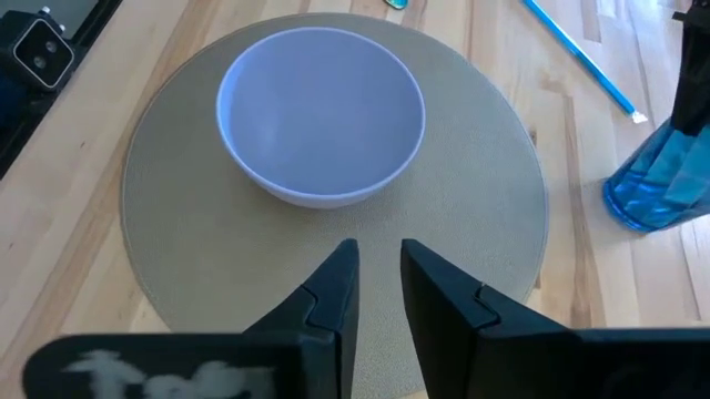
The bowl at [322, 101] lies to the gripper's left.
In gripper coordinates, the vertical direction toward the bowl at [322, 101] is up.
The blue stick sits 44cm from the gripper's fingertips.
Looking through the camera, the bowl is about 32cm away.
